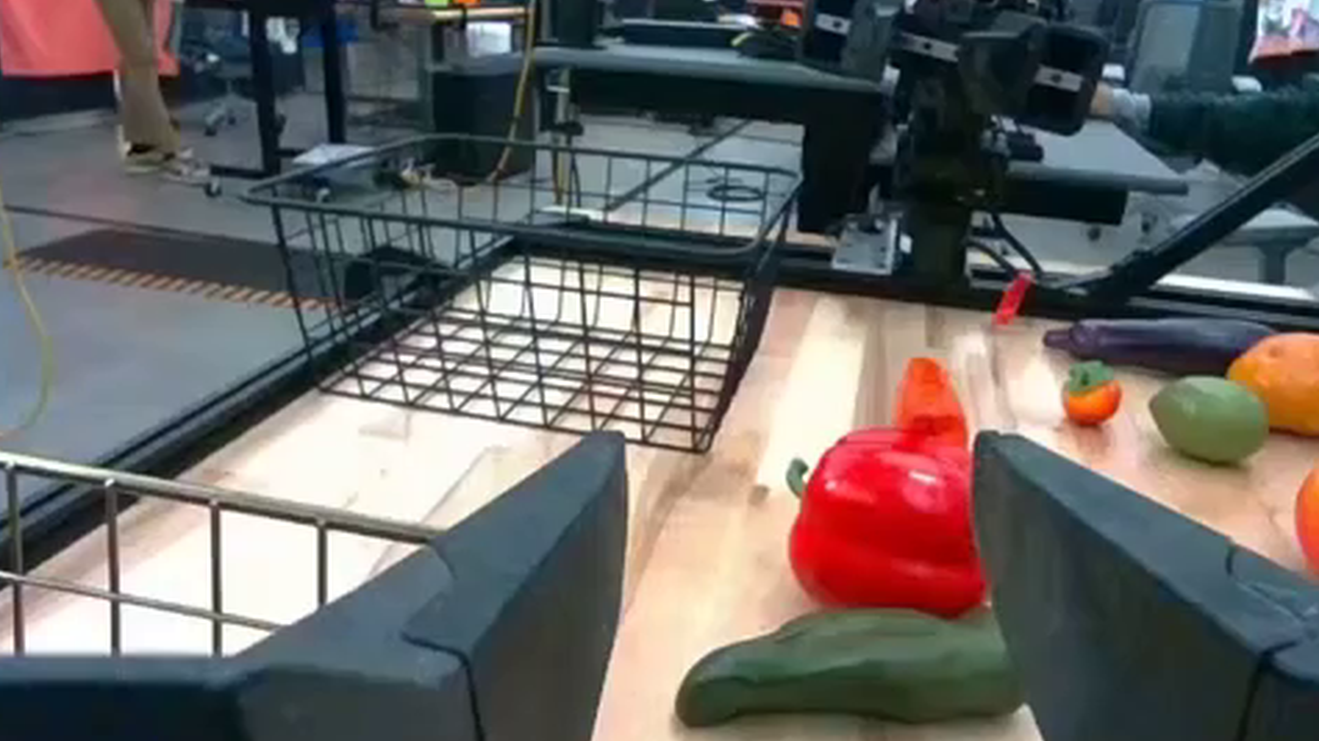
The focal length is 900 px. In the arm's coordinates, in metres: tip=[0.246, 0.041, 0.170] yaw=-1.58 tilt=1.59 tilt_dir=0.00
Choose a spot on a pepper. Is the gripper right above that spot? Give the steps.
Pepper: at (889, 520)
Where the gripper would land: below the picture
Offset right in the picture ≈ 0.060 m
Offset up in the picture ≈ 0.199 m
Picture right, in the arm's axes = (cos(yaw), sin(yaw)) = (cos(-1.58), sin(-1.58)) = (-0.009, -1.000)
Picture up, in the arm's axes = (-sin(yaw), cos(yaw)) = (1.000, -0.009)
Move = offset right × picture right + offset up × picture up = 0.060 × (-0.009, -1.000) + 0.199 × (1.000, -0.009) = (0.198, -0.062) m
Goal = tip + move = (0.246, 0.041) + (0.198, -0.062) = (0.444, -0.021) m
Length of the move = √(0.198² + (-0.062)²) = 0.207 m
Lined up (within 0.02 m)? 0.207 ≥ 0.02, so no
